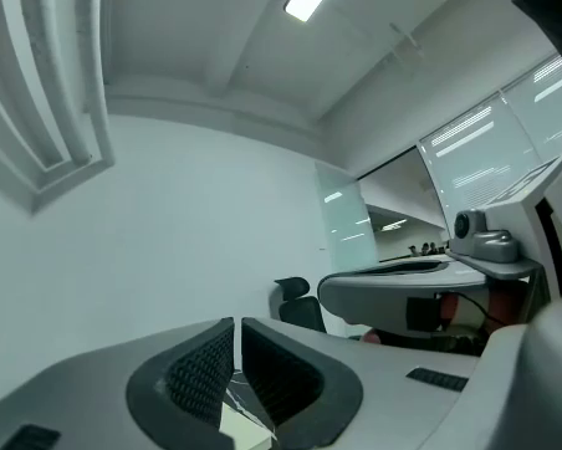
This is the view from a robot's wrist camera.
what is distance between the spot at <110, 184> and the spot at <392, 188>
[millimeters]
Around 4971 millimeters.
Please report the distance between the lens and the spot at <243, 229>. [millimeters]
1520 millimeters from the camera.
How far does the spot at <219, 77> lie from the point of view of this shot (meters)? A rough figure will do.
About 1.96 meters from the camera.
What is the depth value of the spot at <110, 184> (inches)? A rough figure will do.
Depth: 39 inches.
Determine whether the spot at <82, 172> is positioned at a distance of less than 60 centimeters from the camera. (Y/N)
N
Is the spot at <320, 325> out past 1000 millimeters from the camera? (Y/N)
Y
